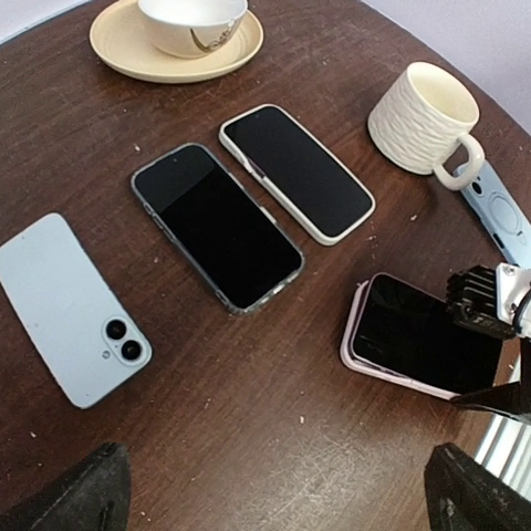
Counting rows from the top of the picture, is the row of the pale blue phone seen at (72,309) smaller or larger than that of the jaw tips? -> The row number is smaller for the pale blue phone seen at (72,309).
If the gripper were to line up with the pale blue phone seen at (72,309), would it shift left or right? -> Left!
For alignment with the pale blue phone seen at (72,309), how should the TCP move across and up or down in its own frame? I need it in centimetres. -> It's 14.8 centimetres to the left and 3.3 centimetres down.
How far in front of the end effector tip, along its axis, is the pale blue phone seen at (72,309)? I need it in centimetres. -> 14.4 centimetres or so.
